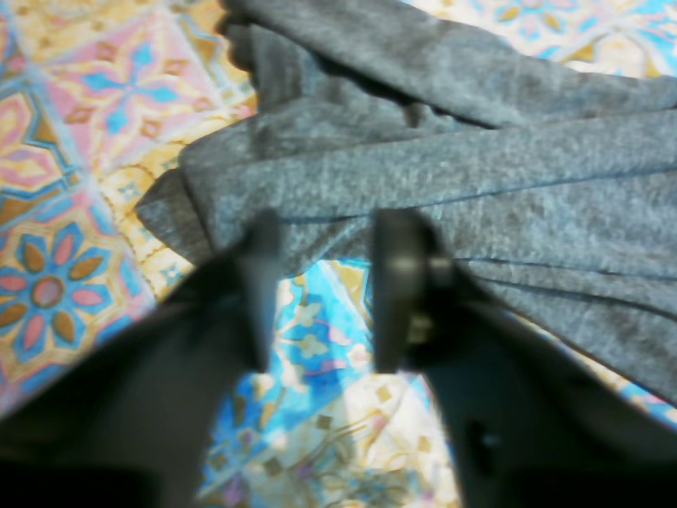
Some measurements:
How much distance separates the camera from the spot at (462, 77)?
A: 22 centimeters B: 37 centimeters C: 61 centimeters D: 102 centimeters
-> A: 22 centimeters
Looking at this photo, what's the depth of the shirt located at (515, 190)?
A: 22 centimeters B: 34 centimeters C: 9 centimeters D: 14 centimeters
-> A: 22 centimeters
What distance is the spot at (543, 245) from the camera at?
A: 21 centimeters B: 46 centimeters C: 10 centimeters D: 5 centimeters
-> A: 21 centimeters
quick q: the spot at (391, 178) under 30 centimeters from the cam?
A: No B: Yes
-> B: Yes
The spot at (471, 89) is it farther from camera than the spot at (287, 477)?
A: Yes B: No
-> A: Yes
